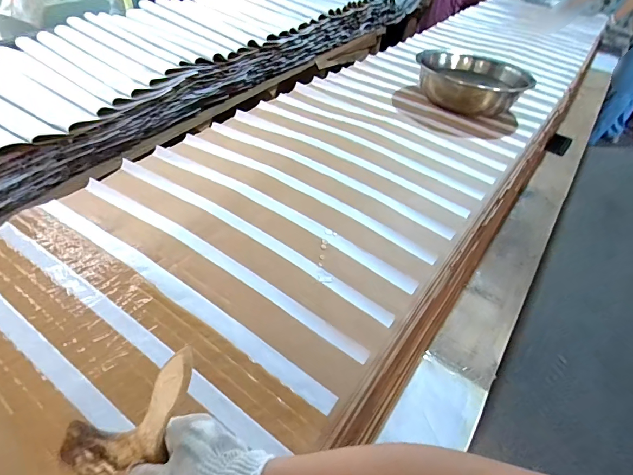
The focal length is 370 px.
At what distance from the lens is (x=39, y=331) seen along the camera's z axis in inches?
21.15

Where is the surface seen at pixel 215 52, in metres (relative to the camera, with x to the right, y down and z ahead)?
(-0.465, -0.854, 1.720)

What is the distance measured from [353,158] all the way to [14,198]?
1.135 metres

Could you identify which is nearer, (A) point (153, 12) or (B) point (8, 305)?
(B) point (8, 305)

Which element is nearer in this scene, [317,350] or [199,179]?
[317,350]

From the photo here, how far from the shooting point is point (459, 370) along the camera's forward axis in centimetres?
81.0

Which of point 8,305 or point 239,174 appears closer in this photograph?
point 8,305

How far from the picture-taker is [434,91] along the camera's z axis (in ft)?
3.894

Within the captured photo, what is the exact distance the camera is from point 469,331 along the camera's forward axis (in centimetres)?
89.0

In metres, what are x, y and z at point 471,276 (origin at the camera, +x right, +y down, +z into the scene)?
(0.413, 0.104, 0.988)

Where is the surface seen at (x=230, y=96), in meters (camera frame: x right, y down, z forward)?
(-0.432, -0.707, 1.868)

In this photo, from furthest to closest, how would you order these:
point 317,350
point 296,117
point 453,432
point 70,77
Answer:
point 70,77 → point 296,117 → point 453,432 → point 317,350

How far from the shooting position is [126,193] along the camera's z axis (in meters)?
0.792

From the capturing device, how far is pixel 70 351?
0.519 metres

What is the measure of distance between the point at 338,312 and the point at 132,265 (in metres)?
0.356

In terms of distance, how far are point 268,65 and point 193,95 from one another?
1.731ft

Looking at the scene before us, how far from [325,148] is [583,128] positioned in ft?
4.294

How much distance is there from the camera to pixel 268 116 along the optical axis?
110.9 centimetres

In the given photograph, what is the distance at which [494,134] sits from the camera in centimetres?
114.0

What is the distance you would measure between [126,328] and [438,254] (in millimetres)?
572

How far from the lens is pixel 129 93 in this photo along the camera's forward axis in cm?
142.6

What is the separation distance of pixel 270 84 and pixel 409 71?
984mm

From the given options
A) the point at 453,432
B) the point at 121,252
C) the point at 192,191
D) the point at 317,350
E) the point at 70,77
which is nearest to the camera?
the point at 317,350
